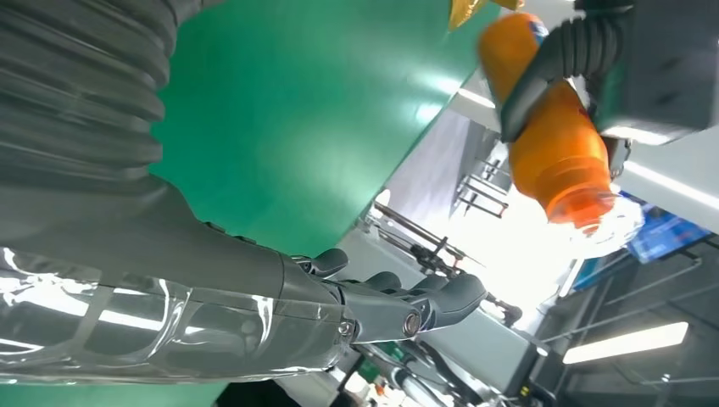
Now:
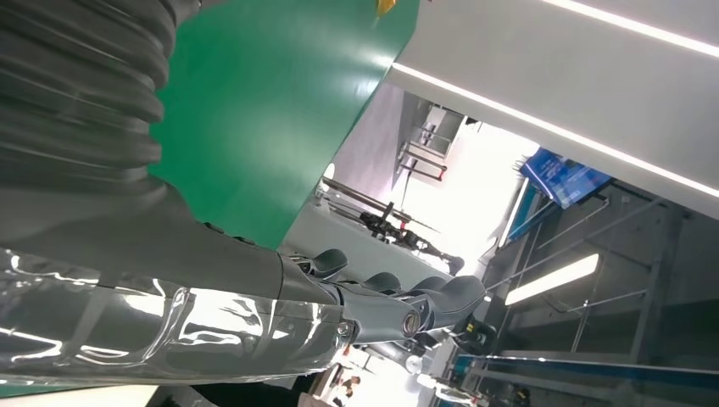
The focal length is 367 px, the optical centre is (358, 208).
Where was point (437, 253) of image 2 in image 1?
[492, 300]
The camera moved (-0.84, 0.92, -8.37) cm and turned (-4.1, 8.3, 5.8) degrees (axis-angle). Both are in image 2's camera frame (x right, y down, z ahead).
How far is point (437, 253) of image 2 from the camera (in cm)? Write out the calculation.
Same point in image 1: (492, 300)
Lens distortion: small
With the camera's turn undone = (492, 300) rotated by (4.1, -8.3, -5.8) degrees = (440, 259)
Parallax in y = 259 - 253 = 6 px, too small to triangulate
Depth by eye ≈ 143.6 cm
